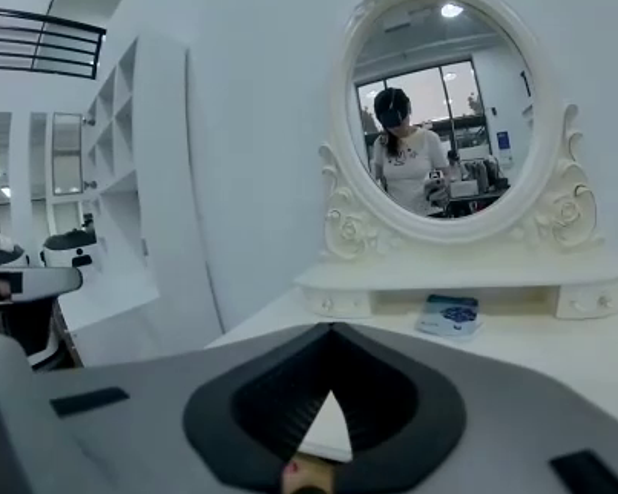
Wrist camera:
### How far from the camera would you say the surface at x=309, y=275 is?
I'd estimate 59.4 cm.

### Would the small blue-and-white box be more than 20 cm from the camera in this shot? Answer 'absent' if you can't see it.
yes

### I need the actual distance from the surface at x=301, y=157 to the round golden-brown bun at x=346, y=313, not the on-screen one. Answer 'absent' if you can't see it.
absent

